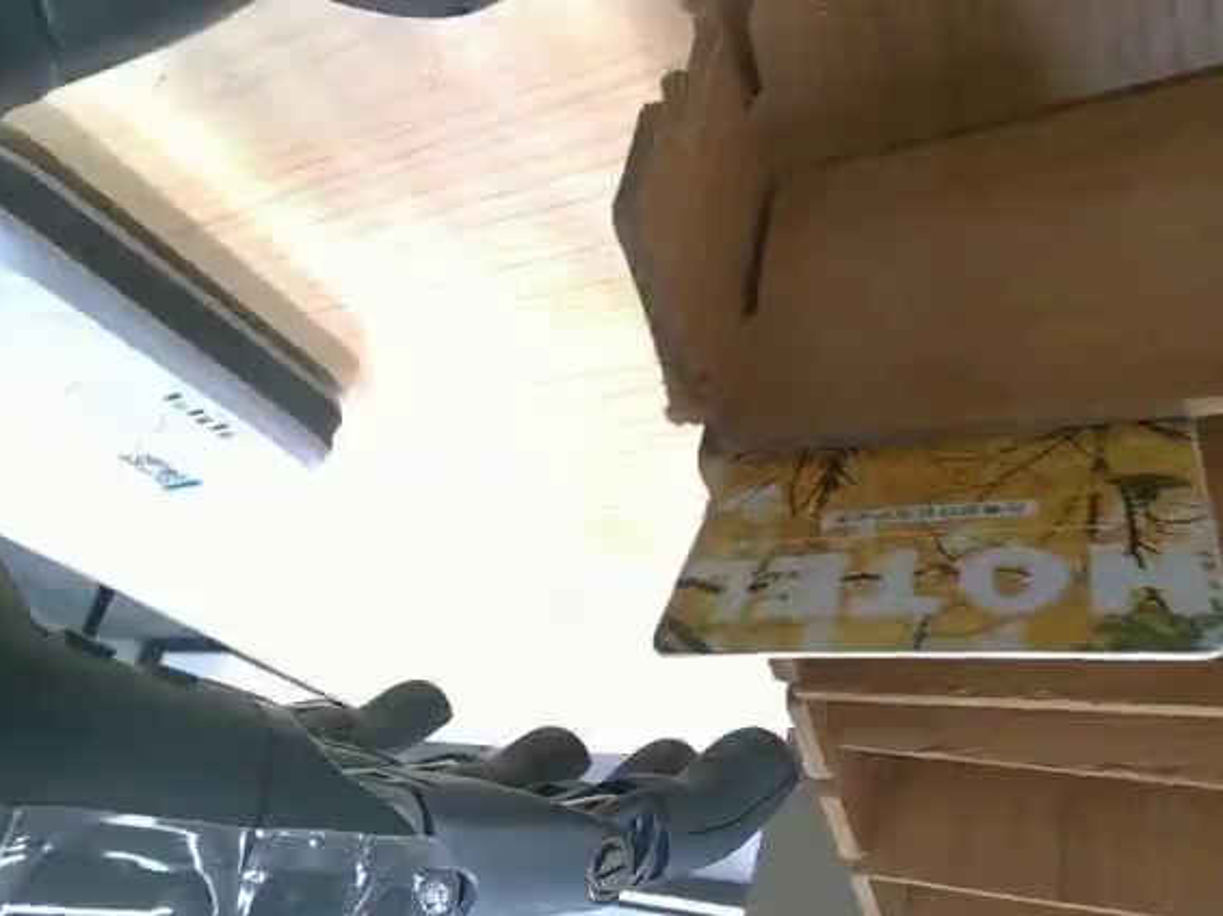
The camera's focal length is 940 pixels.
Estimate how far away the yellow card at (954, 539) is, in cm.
9.7
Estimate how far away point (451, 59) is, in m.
0.181
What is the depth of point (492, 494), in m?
0.353
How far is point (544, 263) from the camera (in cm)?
23.0
